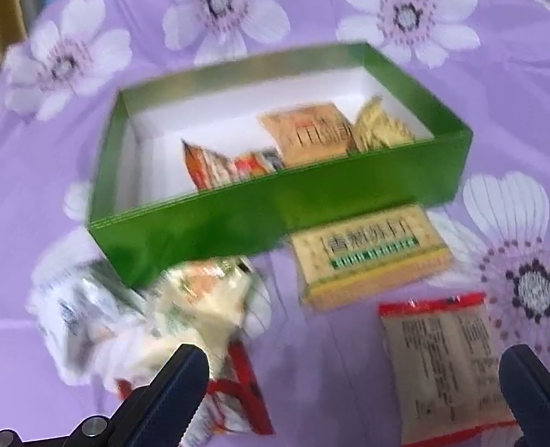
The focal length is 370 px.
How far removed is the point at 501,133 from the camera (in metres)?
0.338

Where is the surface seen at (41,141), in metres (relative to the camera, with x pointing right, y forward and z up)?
(-0.319, 0.423, 0.109)

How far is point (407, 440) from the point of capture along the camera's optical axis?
0.160 m

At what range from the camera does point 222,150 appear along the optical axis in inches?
14.27

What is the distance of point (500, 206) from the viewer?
10.66 inches

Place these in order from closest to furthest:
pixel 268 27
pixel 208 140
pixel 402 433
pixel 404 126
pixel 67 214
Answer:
1. pixel 402 433
2. pixel 404 126
3. pixel 67 214
4. pixel 208 140
5. pixel 268 27

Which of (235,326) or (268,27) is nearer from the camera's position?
(235,326)

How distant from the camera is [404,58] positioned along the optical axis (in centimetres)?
48.9

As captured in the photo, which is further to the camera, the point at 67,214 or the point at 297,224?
the point at 67,214

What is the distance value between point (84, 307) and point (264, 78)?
0.280 m

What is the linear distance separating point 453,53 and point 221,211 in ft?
1.497

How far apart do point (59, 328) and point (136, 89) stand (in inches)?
9.53

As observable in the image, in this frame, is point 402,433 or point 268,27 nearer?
point 402,433

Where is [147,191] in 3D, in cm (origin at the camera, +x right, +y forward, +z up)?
(-12.0, 33.4, 3.0)

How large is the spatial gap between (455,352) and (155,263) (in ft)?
0.646

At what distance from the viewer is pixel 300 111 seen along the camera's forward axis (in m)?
0.335

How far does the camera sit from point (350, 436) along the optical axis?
0.172 m

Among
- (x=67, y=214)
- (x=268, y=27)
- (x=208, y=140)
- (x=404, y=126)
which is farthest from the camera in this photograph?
(x=268, y=27)

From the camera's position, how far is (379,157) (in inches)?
9.00

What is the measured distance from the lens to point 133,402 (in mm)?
82

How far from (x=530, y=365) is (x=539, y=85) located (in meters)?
0.515

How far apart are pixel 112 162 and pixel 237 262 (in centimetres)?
14.8

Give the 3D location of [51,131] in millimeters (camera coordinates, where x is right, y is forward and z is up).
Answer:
(-312, 437, 125)
